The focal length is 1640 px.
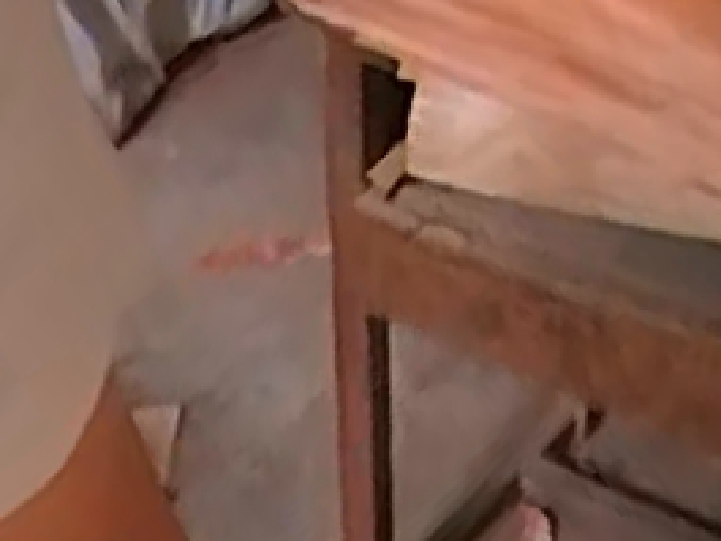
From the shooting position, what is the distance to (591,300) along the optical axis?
1220 mm

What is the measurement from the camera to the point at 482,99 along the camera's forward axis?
115.2cm

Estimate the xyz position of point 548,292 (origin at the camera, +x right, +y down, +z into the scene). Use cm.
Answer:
(14.2, 1.7, 124.1)

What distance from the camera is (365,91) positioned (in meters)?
1.338

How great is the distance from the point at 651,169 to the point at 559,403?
0.807 metres

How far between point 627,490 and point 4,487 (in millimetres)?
1533

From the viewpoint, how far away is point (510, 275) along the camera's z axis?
1.265 meters

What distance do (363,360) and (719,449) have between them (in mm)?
423

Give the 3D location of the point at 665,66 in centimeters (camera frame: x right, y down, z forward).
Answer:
(20.2, -13.6, 107.3)

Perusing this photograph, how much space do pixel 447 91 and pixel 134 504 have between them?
0.825 meters

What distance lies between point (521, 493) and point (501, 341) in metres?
0.597

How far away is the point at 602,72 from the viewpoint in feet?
3.607

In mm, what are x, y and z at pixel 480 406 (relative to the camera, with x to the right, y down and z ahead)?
(138, 156, 1891)

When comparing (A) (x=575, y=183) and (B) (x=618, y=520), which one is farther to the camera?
(B) (x=618, y=520)

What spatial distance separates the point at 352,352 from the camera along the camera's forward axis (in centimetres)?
149.9

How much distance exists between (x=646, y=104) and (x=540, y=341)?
0.828 ft

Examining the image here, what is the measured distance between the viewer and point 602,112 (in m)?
1.096

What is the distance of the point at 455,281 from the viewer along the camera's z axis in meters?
1.295

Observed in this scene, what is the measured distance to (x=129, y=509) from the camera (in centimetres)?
37.0
